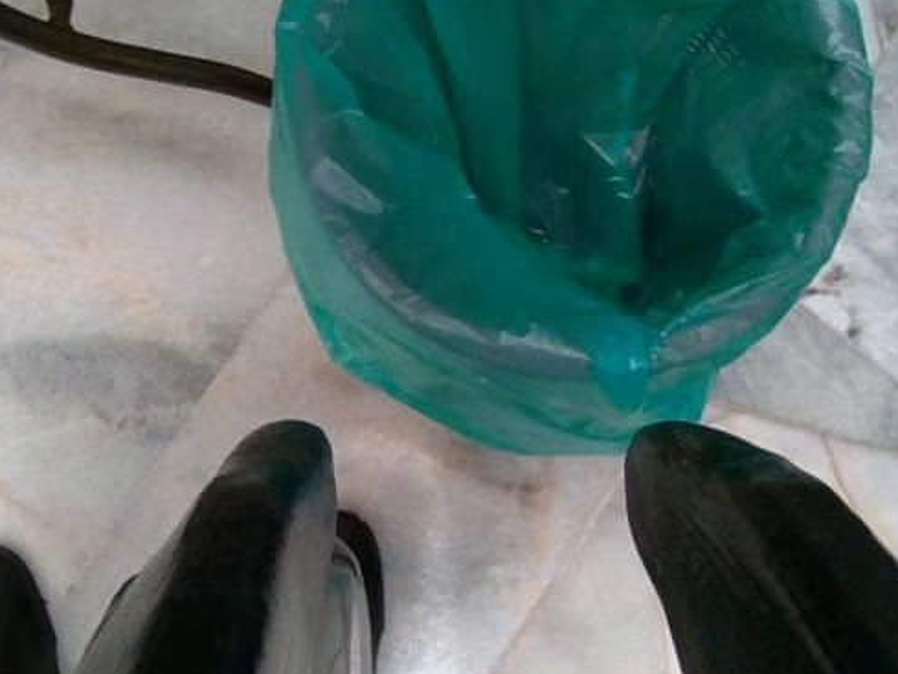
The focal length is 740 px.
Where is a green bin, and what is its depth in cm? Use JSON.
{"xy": [579, 186], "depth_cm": 52.4}
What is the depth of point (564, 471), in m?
0.608
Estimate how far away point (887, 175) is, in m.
0.643
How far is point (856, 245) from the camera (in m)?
0.635
